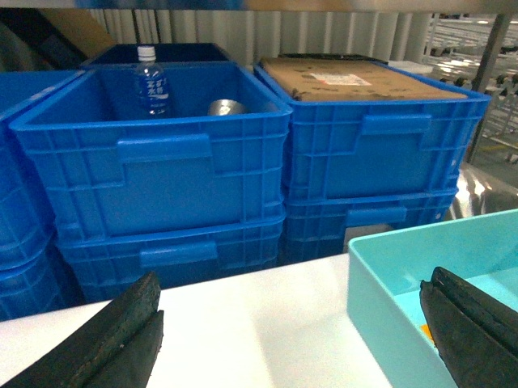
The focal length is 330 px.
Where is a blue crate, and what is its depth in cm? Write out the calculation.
Position in the image: (123, 173)
Edge pixels: (34, 161), (286, 133)
Size in pixels = √((286 − 34)² + (161 − 133)²) = 254 px
Real size ≈ 29.2 cm
Depth = focal length × real size / size in pixels = 330 × 29.2 / 254 = 37.9 cm
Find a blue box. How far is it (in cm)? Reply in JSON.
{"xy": [316, 226], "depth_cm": 55.0}
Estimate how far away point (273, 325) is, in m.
0.38
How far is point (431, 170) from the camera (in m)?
0.54
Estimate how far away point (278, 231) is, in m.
0.49
